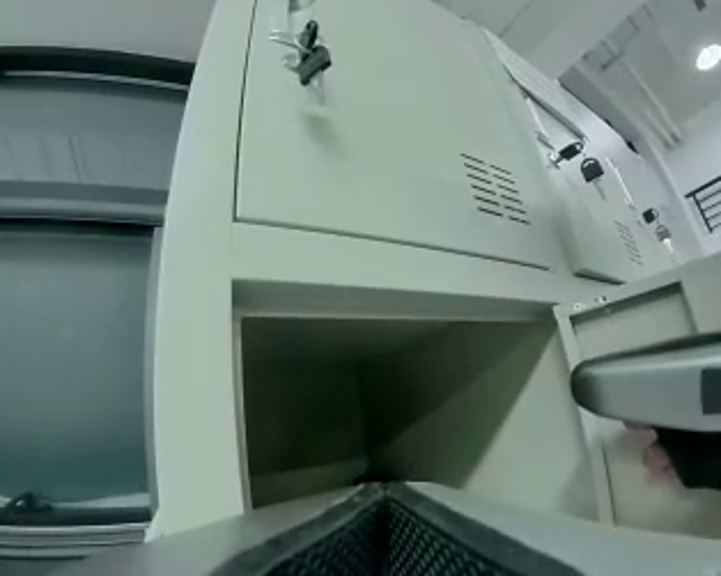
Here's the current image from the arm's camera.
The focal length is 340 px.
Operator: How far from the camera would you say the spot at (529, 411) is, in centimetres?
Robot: 29.3 cm.
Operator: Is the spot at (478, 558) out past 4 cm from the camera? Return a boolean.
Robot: True
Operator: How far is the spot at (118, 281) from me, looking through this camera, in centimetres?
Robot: 76.9 cm.
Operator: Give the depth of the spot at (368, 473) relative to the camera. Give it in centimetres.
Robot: 53.5 cm.
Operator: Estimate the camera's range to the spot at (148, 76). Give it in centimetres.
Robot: 107.3 cm.
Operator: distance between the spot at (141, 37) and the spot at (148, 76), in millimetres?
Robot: 145 mm.
